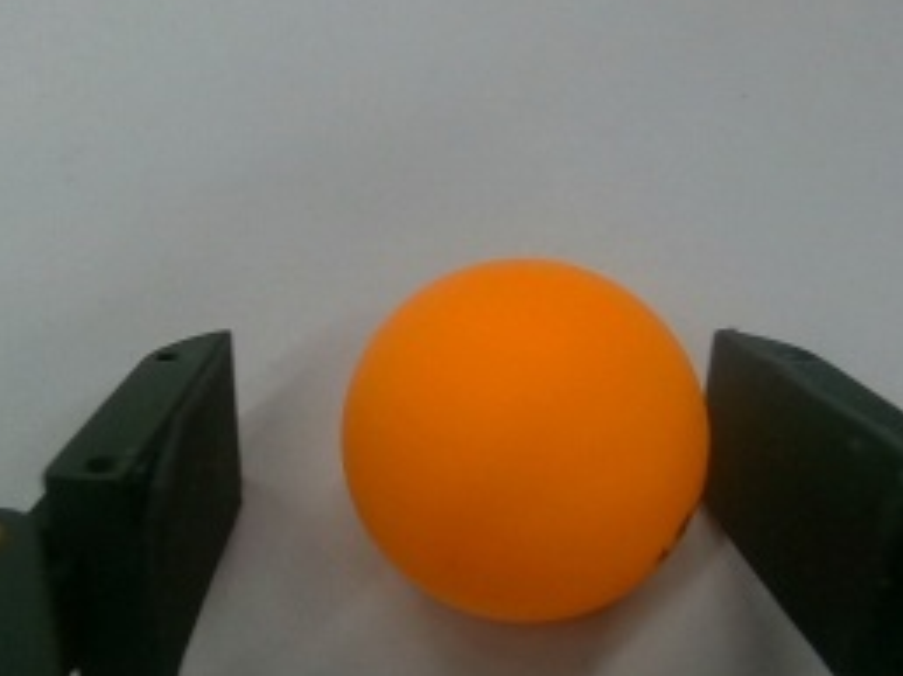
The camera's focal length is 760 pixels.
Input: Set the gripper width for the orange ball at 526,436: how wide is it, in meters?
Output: About 0.037 meters.
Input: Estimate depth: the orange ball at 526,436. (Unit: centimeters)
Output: About 7.1 centimeters.
